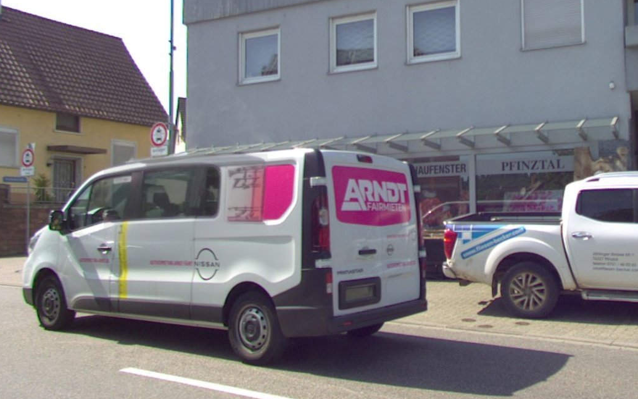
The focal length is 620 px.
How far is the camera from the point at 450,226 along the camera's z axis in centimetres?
495

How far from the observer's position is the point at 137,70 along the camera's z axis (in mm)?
31659

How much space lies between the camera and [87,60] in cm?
2959

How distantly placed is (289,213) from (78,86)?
24593 millimetres

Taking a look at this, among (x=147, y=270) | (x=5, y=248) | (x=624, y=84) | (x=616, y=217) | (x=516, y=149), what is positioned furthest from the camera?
(x=5, y=248)

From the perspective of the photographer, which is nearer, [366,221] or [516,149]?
[366,221]

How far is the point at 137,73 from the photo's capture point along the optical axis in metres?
31.3

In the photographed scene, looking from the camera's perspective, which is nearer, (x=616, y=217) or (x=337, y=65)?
(x=616, y=217)

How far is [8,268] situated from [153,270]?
525 inches

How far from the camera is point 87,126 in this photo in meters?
26.2

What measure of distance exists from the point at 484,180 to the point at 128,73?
1103 inches

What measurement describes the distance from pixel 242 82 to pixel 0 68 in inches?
576

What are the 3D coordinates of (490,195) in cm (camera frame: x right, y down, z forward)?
(164, -3, 569)

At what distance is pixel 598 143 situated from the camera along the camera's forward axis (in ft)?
35.4

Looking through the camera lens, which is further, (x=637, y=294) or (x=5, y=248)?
(x=5, y=248)

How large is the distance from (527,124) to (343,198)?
7.56 meters

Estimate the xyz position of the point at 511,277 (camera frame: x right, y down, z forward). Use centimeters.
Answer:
(190, 75, 588)

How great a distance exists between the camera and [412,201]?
4729mm

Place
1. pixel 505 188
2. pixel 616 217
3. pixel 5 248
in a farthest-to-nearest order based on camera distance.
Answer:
pixel 5 248, pixel 616 217, pixel 505 188

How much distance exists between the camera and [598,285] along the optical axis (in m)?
7.33

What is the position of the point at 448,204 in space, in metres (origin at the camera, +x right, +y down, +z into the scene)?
(1.07, 0.04, 4.97)

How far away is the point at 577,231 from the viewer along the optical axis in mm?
7422

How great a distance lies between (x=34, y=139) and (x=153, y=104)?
258 inches
